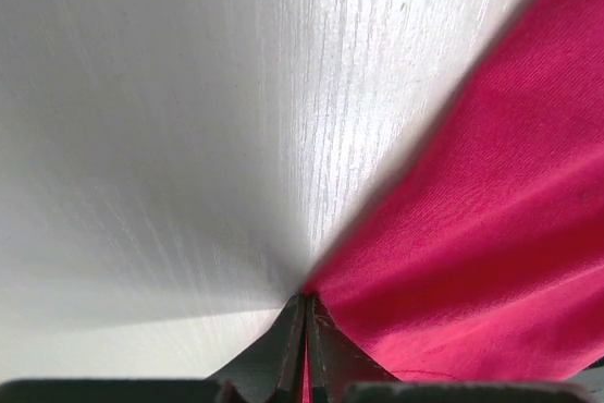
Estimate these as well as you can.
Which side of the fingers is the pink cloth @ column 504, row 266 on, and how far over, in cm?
Right: 6.0 cm.

